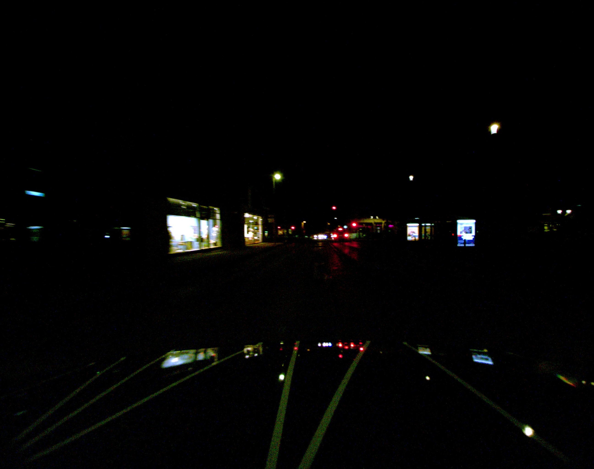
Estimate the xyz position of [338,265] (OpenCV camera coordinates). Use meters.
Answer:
(1.94, 1.38, 9.99)

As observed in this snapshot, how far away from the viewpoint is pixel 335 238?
29.9m

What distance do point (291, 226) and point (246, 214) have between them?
37.4 metres

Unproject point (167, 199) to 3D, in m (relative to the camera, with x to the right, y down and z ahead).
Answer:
(-7.27, -2.10, 11.60)

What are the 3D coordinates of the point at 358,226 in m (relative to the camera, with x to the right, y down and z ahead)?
(13.30, -2.17, 45.69)

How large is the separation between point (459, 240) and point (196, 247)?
62.7 ft

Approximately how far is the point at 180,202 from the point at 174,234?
91.3 inches

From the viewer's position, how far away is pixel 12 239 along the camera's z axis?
1065 centimetres

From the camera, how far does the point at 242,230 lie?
21816mm

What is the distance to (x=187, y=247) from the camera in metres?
13.9

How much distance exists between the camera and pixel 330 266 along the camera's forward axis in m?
9.97

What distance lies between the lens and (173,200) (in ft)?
42.9

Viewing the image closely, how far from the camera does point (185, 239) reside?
564 inches

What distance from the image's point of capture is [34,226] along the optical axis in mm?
11414

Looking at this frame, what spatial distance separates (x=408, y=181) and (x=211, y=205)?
4457 centimetres

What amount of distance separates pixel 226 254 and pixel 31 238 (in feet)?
33.1

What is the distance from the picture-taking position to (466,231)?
14892 millimetres

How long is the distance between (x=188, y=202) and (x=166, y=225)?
94.0 inches
